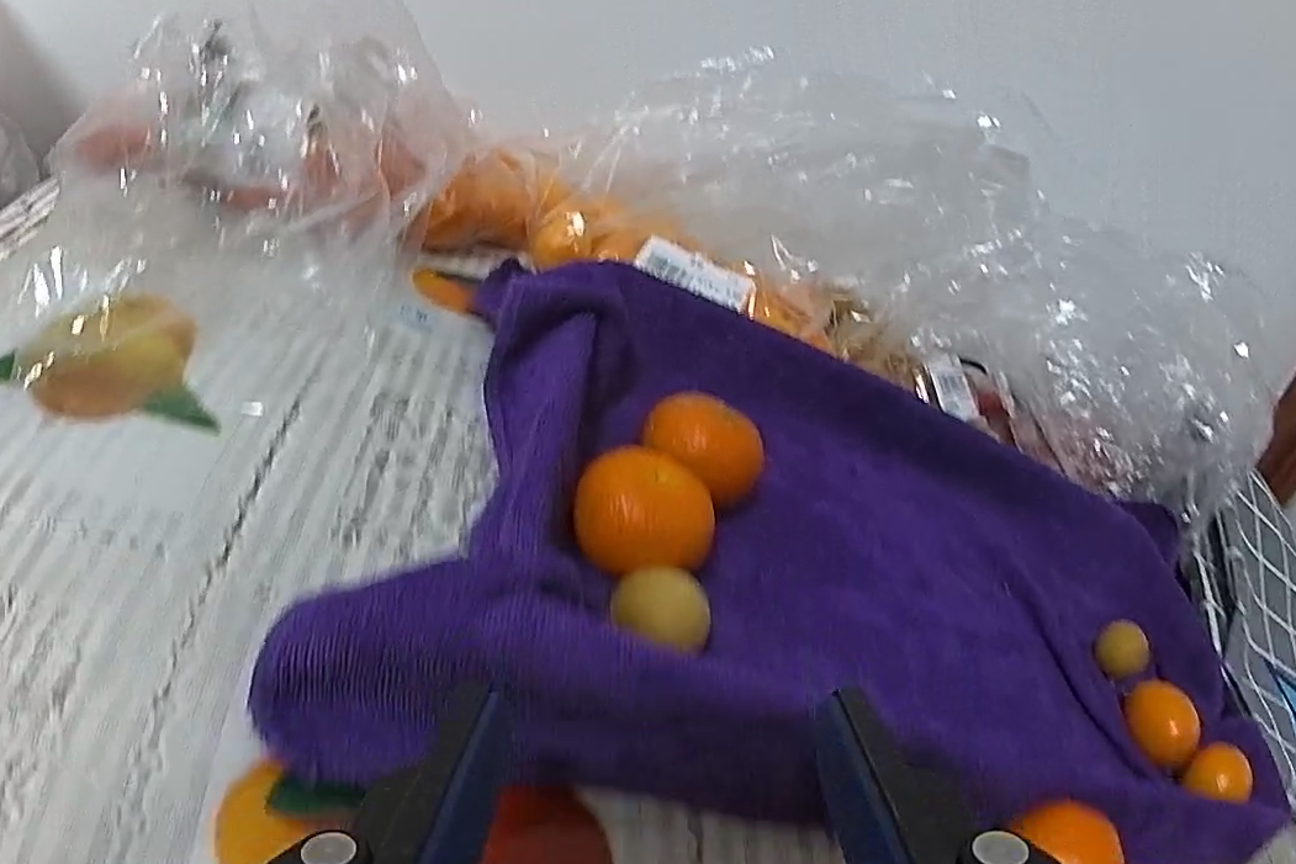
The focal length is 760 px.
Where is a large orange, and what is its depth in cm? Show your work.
Pixel: (692, 427)
Edge pixels: (660, 401), (756, 482)
Size in the image = √((756 − 660)² + (482 − 401)²) = 126 px
Actual size ≈ 4.1 cm
Distance = focal length × actual size ÷ size in the image = 760 × 4.1 ÷ 126 = 24.7 cm
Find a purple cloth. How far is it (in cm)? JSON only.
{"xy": [898, 554], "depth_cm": 29.3}
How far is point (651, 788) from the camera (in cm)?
16.8
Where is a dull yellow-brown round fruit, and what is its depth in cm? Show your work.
Pixel: (659, 604)
Edge pixels: (616, 587), (709, 621)
Size in the image = √((709 − 616)² + (621 − 587)²) = 99 px
Actual size ≈ 2.5 cm
Distance = focal length × actual size ÷ size in the image = 760 × 2.5 ÷ 99 = 19.2 cm
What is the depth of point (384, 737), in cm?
14.1
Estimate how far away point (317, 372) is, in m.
0.23
